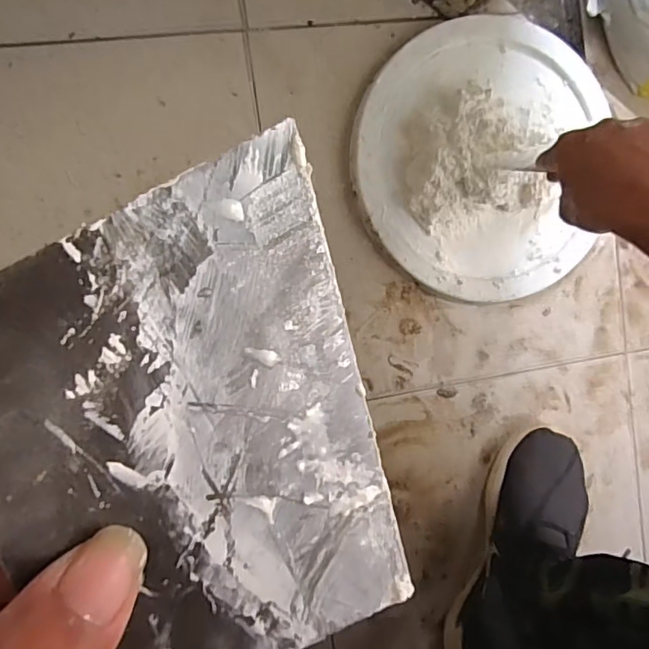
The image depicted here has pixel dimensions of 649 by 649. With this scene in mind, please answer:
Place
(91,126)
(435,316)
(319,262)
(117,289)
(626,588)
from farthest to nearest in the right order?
1. (435,316)
2. (91,126)
3. (626,588)
4. (319,262)
5. (117,289)

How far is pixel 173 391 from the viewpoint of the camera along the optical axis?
5.13 inches

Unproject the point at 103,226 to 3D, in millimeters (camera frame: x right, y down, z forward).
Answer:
(-48, -22, 117)

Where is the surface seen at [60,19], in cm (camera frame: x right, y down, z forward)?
(-26.0, -29.9, 51.8)

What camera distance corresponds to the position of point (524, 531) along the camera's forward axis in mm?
587

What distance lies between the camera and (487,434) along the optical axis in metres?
0.646

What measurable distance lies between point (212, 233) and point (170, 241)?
0.034 feet

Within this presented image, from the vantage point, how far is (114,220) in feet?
0.387

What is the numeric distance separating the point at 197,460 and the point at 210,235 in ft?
0.184

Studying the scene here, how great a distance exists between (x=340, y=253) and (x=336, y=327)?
0.437m

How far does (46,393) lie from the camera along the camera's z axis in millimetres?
117

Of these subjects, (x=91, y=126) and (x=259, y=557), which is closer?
(x=259, y=557)

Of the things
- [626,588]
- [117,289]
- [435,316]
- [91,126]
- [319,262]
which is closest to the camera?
[117,289]

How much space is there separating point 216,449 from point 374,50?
560 mm

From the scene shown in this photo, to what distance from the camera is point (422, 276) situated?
0.590 m

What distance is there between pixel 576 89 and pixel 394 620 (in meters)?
0.641

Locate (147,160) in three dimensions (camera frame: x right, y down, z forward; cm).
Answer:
(-18.2, -16.8, 54.7)

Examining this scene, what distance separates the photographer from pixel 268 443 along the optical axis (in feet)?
0.476

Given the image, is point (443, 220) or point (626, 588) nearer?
point (626, 588)

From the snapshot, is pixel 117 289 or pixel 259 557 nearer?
pixel 117 289

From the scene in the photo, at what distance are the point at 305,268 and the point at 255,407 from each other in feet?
0.127

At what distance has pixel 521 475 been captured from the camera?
1.991ft

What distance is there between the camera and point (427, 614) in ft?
2.125
